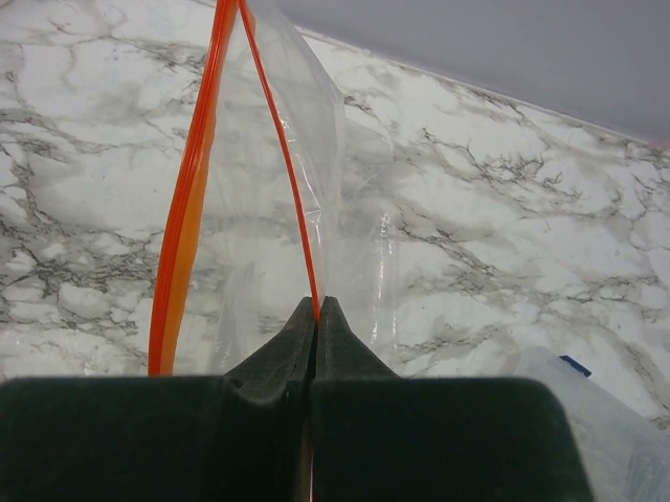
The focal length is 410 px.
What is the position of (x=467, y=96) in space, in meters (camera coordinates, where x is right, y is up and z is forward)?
(0.153, 0.184, 0.481)

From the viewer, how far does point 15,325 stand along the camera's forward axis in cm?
30.2

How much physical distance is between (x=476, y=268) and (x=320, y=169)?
0.181m

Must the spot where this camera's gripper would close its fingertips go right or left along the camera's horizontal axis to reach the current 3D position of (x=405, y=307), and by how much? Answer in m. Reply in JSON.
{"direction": "right", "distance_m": 0.068}

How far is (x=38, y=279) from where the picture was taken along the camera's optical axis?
316 mm

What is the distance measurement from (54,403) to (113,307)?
0.328 meters

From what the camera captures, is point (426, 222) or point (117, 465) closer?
point (117, 465)

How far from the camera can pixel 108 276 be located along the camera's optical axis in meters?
0.328

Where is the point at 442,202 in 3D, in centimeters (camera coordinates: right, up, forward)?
(10.7, 5.2, 42.2)

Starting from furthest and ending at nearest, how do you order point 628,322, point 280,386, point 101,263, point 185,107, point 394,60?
point 394,60 > point 628,322 > point 185,107 > point 101,263 > point 280,386

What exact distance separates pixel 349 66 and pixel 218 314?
0.307 meters

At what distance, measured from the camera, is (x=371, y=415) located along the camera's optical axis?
32 millimetres

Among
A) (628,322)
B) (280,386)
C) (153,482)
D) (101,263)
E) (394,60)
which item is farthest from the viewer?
(394,60)

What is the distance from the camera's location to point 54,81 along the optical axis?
0.375 metres

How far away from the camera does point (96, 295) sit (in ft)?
1.054

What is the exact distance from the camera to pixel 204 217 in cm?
36.1

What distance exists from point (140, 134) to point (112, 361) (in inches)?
8.00

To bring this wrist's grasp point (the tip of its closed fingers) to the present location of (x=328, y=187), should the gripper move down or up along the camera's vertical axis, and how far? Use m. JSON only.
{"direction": "up", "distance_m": 0.083}

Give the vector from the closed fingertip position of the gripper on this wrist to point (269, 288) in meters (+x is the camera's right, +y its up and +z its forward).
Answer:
(-0.052, -0.010, 0.205)

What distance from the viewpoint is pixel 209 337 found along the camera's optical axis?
32.9 centimetres

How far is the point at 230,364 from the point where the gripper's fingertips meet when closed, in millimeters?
206

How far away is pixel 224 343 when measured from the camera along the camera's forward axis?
33.0 centimetres

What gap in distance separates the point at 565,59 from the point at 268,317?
42.0 centimetres

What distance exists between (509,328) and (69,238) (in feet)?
1.296

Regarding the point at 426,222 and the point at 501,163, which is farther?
the point at 501,163

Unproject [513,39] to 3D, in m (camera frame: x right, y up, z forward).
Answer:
(0.188, 0.230, 0.436)
